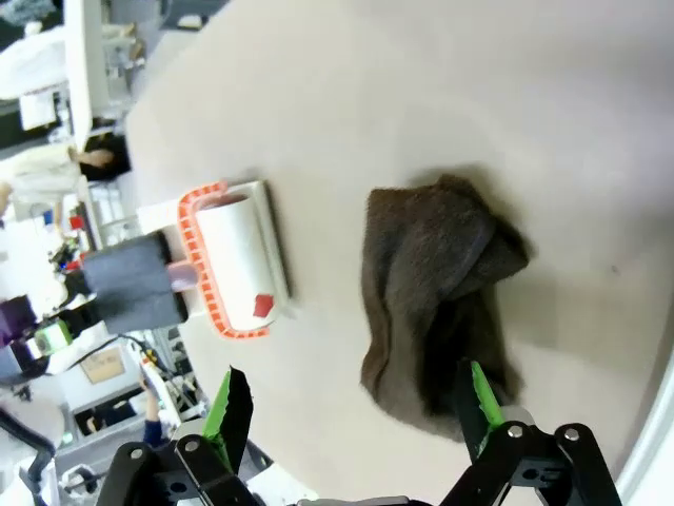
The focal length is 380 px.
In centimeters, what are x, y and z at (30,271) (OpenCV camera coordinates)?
(-438.7, 15.6, 425.9)

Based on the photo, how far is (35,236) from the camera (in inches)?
171.15

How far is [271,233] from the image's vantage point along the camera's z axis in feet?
1.028

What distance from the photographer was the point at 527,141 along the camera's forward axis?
143 mm

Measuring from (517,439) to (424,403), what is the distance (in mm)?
80

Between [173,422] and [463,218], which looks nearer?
[463,218]

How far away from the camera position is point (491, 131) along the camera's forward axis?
155 mm

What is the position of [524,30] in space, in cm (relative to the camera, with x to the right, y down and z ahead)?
(7.7, -9.4, 12.4)

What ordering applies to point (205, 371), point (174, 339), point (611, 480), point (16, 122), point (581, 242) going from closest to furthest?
point (611, 480) → point (581, 242) → point (205, 371) → point (174, 339) → point (16, 122)

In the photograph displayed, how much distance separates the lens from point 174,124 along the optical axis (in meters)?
0.423

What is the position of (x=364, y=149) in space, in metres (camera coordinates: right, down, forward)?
(0.016, -0.064, 0.216)

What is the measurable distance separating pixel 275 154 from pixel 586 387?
0.256 m

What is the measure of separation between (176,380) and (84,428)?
14.370 feet

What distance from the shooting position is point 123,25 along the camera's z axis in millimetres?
2886

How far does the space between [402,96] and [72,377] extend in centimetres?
597.9

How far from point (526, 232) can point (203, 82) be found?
32.3 centimetres

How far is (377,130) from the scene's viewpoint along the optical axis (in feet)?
0.669

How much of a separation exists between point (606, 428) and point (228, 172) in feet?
1.172

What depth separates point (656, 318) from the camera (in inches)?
4.64

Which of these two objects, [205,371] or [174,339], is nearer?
[205,371]

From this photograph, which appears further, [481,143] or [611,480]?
[481,143]

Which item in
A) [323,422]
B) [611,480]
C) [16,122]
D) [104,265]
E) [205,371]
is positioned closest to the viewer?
[611,480]

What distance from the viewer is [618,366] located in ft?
0.446
